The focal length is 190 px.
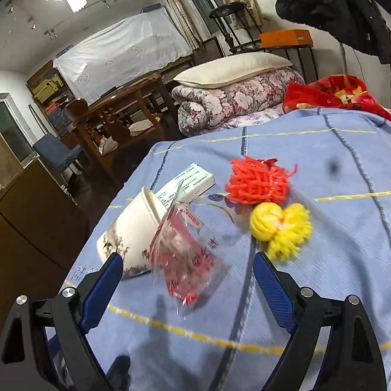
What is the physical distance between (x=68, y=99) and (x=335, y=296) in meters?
3.552

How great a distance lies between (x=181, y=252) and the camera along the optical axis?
132 millimetres

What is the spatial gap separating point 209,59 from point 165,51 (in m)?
0.771

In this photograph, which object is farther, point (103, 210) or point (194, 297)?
point (103, 210)

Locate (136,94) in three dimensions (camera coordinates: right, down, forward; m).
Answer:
(-0.297, -0.525, 0.817)

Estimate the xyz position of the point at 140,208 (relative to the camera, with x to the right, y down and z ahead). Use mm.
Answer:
(-54, 12, 177)

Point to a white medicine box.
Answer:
(188, 185)

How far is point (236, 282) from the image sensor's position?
14.0cm

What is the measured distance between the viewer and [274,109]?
0.822 m

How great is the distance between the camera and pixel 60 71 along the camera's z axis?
1788mm

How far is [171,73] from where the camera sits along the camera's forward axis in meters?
2.550

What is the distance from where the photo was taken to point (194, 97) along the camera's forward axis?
2.789 feet

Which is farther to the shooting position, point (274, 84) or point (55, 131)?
point (55, 131)

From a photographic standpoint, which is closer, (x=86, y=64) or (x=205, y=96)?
(x=205, y=96)

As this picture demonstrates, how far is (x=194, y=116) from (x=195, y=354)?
914 millimetres

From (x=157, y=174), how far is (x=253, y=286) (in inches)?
9.95

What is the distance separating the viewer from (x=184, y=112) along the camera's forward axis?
1075 mm

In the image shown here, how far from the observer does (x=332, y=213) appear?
142 mm
